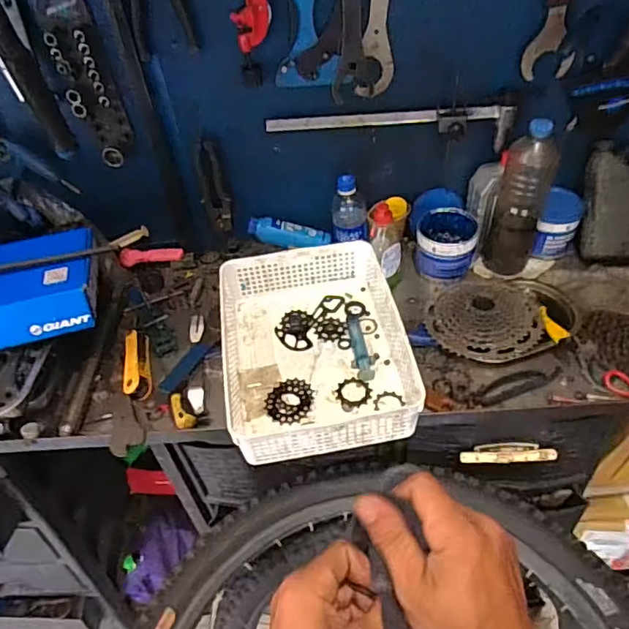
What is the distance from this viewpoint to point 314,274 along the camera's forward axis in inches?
35.11

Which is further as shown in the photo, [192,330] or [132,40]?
[192,330]

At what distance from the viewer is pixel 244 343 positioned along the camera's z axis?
2.730 ft

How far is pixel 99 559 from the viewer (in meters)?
1.207

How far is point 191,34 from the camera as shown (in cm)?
77.2

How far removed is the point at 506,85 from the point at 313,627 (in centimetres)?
79.5

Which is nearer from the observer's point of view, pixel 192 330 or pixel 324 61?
pixel 324 61

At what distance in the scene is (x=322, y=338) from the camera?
0.827 meters

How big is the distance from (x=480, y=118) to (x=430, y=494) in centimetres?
69.1

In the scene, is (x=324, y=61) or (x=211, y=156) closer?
(x=324, y=61)

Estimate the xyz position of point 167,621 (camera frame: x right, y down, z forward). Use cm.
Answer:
(-19.8, 41.1, 72.0)

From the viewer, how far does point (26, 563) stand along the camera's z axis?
1.058 metres

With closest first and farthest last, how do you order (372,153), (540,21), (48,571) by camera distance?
(540,21), (372,153), (48,571)

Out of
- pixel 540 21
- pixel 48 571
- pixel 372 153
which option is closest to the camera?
pixel 540 21

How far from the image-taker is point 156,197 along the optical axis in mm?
949

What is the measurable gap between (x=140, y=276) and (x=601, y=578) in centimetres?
86.8

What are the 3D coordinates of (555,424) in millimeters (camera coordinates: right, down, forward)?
(352, 161, 784)

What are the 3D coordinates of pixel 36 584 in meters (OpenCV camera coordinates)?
(-0.569, 0.553, 1.102)

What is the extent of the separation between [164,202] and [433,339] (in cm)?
52.4

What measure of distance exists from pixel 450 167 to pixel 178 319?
1.758ft

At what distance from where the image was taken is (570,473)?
884 mm

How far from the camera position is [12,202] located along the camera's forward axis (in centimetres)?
88.5

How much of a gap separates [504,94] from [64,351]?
79.5 centimetres
